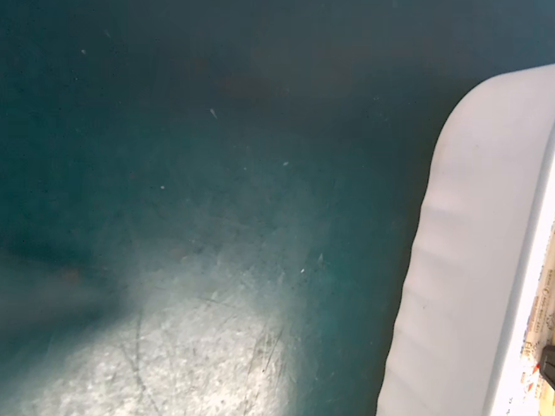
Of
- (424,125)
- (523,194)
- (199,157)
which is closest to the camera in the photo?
(523,194)

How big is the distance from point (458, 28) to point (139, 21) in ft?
0.356

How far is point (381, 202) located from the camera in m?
0.154

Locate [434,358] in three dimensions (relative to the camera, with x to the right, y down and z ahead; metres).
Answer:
(0.053, 0.048, 0.136)

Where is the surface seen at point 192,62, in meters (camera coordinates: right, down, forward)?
(-0.022, -0.037, 0.123)

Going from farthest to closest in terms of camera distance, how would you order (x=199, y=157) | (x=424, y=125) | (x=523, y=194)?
1. (x=424, y=125)
2. (x=199, y=157)
3. (x=523, y=194)

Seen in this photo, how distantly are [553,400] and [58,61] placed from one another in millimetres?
245

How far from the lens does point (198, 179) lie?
131 millimetres

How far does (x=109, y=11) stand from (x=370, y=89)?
0.251ft

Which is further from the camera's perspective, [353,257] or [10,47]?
[353,257]

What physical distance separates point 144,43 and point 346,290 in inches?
3.86

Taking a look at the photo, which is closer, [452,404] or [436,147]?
[452,404]

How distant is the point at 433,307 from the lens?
0.462 feet

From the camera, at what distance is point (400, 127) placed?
0.492 feet

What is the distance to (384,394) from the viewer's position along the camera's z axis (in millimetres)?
166

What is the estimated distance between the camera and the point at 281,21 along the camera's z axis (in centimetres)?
12.8

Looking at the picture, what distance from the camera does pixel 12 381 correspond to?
0.128m

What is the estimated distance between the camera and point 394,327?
0.170 m

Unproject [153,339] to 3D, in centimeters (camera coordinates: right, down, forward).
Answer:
(-3.4, 3.5, 13.7)

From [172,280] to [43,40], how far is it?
0.211 ft

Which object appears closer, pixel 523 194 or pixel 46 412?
pixel 523 194

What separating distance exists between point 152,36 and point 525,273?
0.376ft

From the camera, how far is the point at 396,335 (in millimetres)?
164
